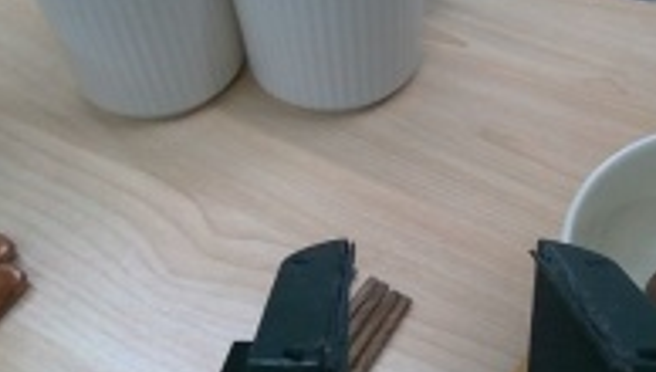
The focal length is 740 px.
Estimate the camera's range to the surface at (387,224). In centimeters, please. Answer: Maybe 31 cm.
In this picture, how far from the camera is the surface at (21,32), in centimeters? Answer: Looks like 42 cm.
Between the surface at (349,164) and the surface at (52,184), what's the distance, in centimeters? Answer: Roughly 13 cm in a straight line.
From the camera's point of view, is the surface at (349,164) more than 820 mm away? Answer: no
